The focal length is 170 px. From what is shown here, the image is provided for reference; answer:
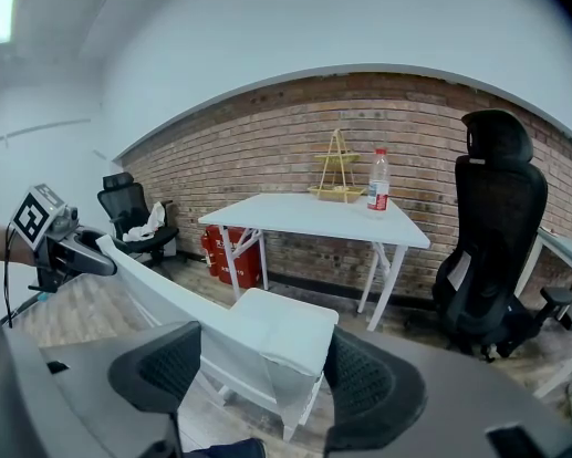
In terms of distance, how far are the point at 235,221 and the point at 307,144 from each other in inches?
26.75

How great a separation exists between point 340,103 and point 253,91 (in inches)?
21.43

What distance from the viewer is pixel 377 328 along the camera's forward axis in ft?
3.049

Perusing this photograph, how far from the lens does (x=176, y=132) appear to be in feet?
4.000

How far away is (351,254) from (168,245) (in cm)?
188.2

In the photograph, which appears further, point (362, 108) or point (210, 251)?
point (210, 251)

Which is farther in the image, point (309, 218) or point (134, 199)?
point (134, 199)

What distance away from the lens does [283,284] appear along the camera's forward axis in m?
1.347

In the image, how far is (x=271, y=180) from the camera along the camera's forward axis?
111.1 centimetres

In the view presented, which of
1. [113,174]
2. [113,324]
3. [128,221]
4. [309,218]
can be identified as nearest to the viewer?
[309,218]

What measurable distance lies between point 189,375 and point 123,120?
250.4 centimetres

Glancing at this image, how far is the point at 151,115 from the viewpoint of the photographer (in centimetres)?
108.0

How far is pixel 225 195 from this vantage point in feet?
4.191

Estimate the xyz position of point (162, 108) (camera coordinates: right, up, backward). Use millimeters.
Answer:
(-981, 1039, -1021)

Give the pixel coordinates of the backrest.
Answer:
(270,370)

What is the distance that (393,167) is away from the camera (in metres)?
0.843

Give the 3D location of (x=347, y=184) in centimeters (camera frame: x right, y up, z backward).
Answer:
(36.1, 26.0, -96.1)

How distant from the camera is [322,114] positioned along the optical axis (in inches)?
34.18
